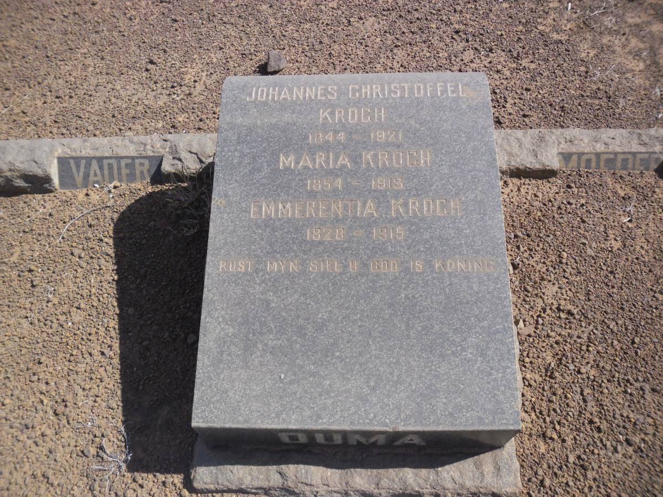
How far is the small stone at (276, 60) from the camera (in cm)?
218.0
